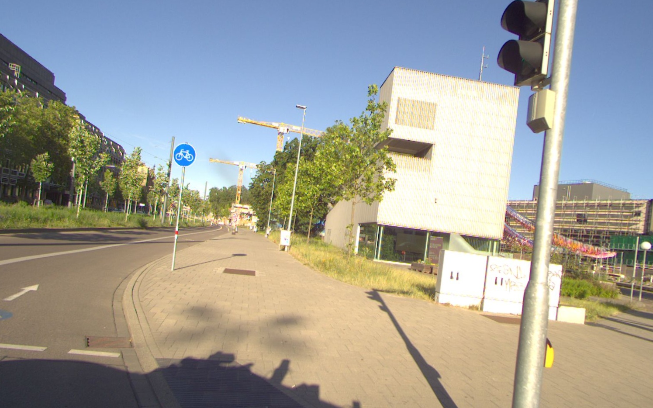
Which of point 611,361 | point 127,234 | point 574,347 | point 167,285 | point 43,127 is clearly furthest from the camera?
point 43,127

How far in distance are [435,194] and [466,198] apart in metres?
2.37

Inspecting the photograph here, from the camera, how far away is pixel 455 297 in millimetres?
10995

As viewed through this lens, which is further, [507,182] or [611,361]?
[507,182]

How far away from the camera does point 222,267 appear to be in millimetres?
13235

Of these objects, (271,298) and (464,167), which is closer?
(271,298)

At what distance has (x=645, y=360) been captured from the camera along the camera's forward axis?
746cm

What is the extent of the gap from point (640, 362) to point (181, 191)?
53.9 m

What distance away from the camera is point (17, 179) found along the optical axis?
7832cm

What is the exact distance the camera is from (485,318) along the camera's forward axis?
389 inches

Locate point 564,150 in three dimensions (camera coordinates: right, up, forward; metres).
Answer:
(1.51, 0.32, 2.75)

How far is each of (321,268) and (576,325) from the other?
8218 mm

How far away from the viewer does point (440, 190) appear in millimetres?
31224

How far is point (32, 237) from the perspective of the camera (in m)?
15.8

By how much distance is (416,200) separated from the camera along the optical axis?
30972 mm

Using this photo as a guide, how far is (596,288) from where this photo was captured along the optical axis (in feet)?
81.5

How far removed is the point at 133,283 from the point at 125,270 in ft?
8.86

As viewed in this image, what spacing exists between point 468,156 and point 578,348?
82.8 feet

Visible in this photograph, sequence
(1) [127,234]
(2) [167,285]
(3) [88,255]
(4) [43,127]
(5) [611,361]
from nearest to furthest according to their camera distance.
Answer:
(5) [611,361] < (2) [167,285] < (3) [88,255] < (1) [127,234] < (4) [43,127]

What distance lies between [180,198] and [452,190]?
121 feet

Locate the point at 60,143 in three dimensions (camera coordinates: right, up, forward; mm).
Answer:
(-42369, 9305, 69464)

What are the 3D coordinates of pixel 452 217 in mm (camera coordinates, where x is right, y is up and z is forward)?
(9116, -982, 31200)

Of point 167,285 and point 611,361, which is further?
point 167,285
